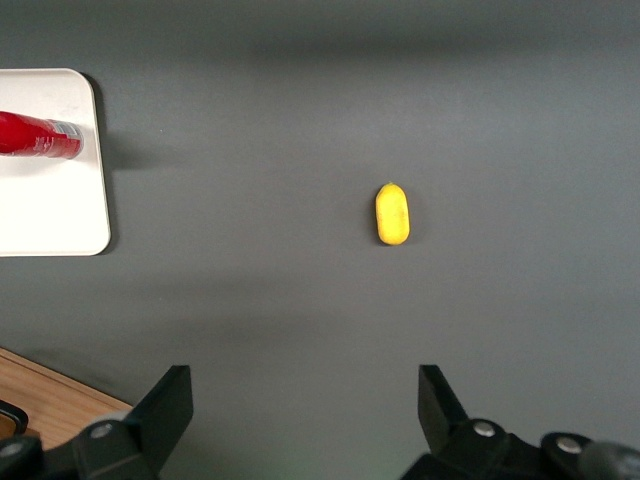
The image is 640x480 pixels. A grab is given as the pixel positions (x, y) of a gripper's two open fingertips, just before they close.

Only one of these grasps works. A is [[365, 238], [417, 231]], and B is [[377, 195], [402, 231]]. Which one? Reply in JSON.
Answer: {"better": "A", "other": "too_narrow"}

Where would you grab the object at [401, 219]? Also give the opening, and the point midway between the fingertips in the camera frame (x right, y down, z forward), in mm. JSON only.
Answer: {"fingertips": [[368, 214], [412, 212]], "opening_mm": 63, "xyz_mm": [95, -39, 557]}

